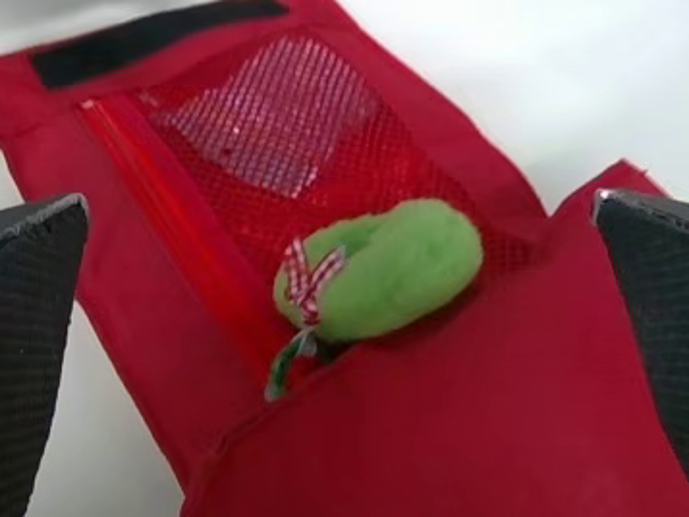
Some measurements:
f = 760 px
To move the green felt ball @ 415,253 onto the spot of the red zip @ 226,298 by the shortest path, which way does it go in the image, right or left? left
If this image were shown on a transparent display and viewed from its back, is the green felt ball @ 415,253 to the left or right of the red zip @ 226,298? left
